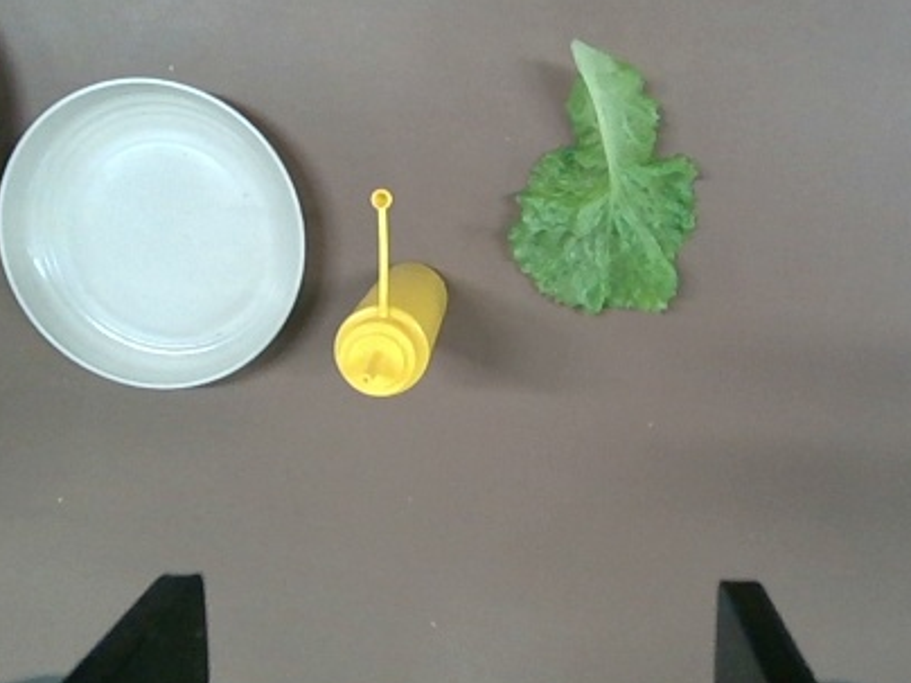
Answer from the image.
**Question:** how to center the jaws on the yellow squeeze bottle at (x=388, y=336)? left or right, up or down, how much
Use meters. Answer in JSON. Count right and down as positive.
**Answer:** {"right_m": -0.054, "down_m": -0.002}

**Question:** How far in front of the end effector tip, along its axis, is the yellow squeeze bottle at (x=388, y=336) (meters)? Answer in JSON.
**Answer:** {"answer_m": 0.268}

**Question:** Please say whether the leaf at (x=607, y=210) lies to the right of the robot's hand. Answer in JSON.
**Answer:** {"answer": true}

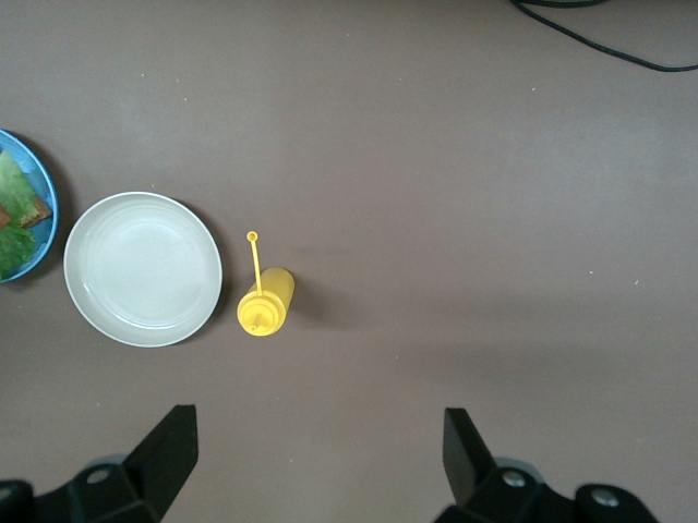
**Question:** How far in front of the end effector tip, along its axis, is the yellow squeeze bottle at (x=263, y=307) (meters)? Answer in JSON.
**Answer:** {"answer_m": 0.254}

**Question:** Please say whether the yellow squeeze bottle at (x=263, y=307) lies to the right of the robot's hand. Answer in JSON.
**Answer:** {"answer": false}

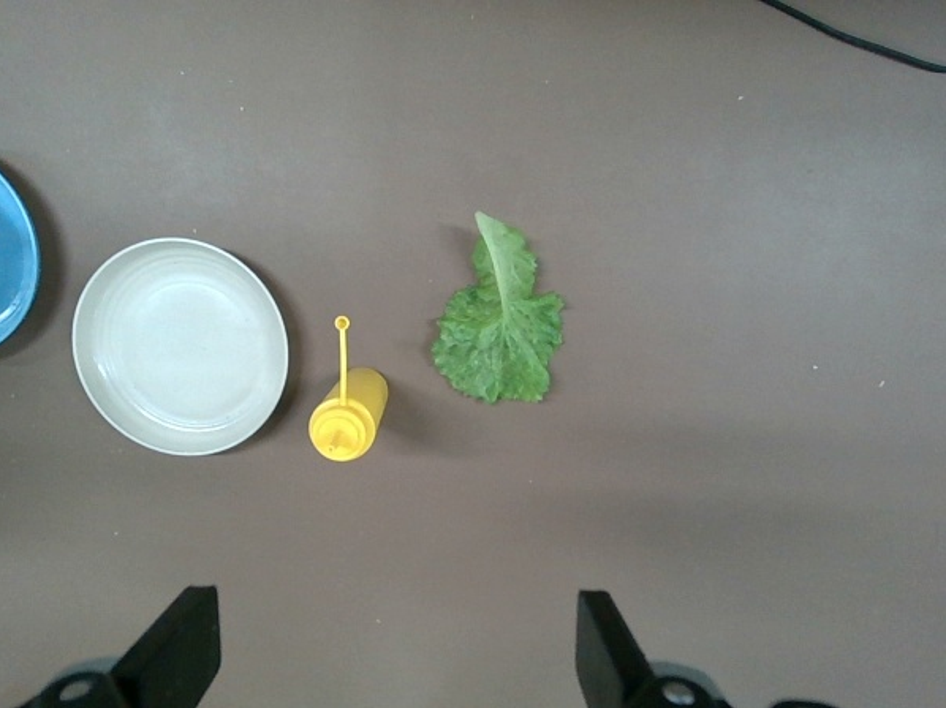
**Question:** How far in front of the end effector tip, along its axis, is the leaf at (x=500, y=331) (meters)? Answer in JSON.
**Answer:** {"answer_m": 0.389}

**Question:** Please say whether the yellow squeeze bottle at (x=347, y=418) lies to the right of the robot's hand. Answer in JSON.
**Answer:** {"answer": false}

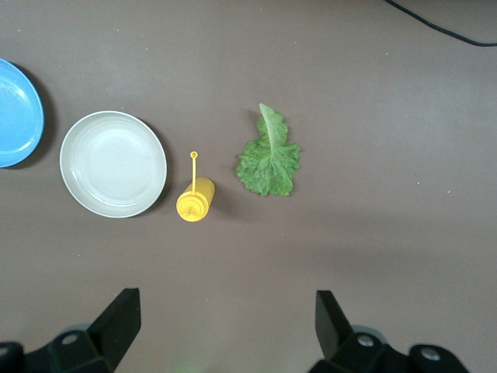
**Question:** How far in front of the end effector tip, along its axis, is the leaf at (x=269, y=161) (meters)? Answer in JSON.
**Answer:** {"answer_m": 0.400}

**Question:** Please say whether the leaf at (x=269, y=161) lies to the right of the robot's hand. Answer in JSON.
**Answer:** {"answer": true}

